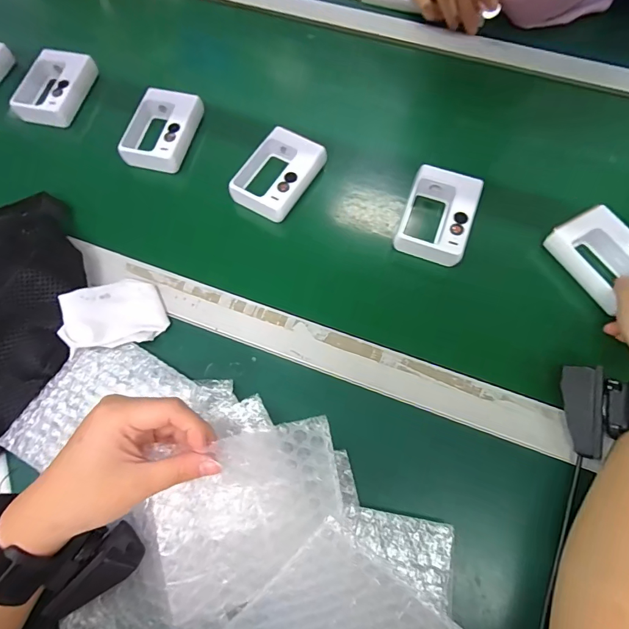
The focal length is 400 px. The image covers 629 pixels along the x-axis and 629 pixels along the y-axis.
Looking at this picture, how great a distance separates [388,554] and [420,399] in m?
0.125

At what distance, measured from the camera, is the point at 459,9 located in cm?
50.0

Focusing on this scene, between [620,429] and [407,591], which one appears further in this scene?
[620,429]

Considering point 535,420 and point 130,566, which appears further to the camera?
point 535,420

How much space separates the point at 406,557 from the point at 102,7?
3.031 feet

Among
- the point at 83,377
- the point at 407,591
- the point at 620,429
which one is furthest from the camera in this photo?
the point at 83,377

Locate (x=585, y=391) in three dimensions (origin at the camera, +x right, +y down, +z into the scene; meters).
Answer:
(0.207, 0.060, 0.320)

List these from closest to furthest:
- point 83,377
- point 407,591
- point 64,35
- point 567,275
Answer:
point 407,591
point 83,377
point 567,275
point 64,35

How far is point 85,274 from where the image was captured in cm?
37.3

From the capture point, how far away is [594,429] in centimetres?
31.2

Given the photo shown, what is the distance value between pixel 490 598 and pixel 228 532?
0.199m

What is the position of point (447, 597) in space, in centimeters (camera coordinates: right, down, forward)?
(9.3, 20.1, 29.0)

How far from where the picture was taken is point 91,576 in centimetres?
25.4

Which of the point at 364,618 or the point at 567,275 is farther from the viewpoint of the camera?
the point at 567,275

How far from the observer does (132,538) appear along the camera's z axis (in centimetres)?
27.6

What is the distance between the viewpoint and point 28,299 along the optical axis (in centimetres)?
34.1

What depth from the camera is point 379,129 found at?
32.80 inches

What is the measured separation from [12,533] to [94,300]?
0.614 ft

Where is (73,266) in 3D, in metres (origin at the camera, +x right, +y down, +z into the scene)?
(-0.228, -0.045, 0.365)

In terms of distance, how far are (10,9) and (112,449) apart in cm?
84.1

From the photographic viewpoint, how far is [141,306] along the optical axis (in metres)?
0.365

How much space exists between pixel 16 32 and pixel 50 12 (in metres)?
0.071

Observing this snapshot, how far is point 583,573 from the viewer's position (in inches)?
10.74
